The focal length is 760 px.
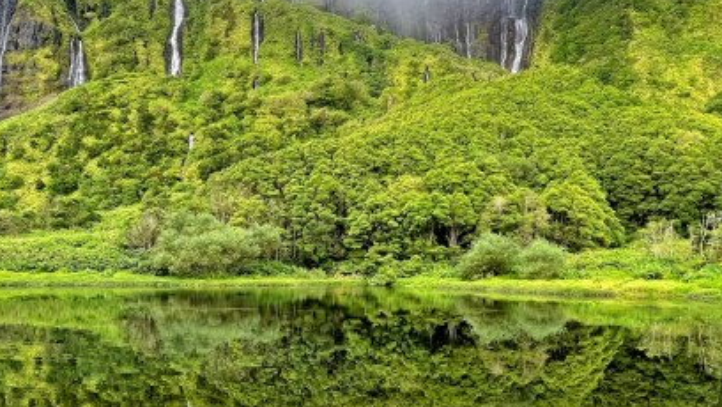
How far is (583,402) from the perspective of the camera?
25537 mm

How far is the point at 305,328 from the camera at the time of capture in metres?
48.1

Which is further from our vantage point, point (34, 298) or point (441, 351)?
point (34, 298)

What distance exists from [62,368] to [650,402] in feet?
79.4

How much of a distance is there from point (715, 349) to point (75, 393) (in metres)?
29.5

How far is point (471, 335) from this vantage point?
144ft

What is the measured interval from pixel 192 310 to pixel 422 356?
30641mm

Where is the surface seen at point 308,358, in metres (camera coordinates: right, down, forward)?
(-2.44, 7.26, 35.25)

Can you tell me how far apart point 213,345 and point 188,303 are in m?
30.5

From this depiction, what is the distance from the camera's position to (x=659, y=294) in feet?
227

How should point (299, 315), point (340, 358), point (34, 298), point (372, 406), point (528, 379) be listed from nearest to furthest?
point (372, 406), point (528, 379), point (340, 358), point (299, 315), point (34, 298)

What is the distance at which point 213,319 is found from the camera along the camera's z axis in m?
54.0

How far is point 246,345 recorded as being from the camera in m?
39.6

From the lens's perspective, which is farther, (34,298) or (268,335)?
(34,298)

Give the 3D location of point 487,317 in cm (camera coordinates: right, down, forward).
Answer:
(906, 821, 5405)

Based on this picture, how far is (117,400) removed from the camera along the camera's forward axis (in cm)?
2628

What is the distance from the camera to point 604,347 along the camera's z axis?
3768 cm

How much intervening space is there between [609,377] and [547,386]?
10.7 feet

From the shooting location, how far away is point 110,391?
91.6 feet

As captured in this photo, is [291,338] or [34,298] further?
[34,298]

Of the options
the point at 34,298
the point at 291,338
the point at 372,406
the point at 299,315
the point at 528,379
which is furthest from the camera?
the point at 34,298

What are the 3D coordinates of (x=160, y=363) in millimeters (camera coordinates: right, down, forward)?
(-9054, 7239, 34025)

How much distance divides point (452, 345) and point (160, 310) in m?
31.0
